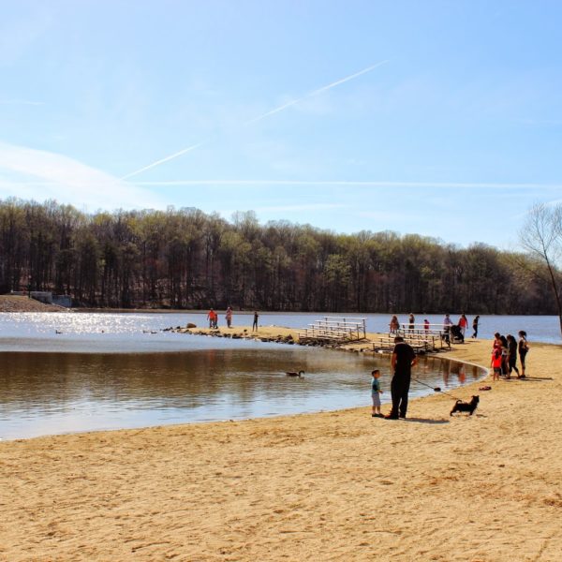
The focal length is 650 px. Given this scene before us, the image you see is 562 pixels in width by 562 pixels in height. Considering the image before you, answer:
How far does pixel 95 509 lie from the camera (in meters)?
8.12

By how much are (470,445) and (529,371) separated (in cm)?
1557

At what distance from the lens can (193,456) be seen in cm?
1127

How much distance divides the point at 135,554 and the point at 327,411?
37.2 ft

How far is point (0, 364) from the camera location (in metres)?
28.7

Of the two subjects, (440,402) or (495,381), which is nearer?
(440,402)

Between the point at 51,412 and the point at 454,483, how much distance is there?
11.3m

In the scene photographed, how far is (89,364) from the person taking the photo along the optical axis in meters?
30.0

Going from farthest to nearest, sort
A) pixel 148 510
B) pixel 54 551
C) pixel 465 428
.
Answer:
pixel 465 428 → pixel 148 510 → pixel 54 551

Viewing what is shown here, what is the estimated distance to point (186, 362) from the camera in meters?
31.8

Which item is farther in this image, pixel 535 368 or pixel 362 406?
pixel 535 368

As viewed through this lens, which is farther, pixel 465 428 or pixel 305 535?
pixel 465 428

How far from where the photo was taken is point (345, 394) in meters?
21.5

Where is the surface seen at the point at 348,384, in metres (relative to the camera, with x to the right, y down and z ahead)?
(2.52, 3.84, 24.22)

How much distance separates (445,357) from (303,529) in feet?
97.2

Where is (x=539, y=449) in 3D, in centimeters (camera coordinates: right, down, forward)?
(463, 302, 1172)

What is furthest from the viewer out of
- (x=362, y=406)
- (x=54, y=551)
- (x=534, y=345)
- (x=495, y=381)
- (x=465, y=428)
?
(x=534, y=345)

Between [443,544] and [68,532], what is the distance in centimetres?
408

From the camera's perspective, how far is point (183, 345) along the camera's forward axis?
44.5 meters

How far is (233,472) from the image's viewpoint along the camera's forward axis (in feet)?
33.2

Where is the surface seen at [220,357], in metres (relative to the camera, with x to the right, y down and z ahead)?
(-3.25, 4.11, 35.16)

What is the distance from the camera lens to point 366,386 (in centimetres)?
2373

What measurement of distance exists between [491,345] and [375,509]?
34.0m
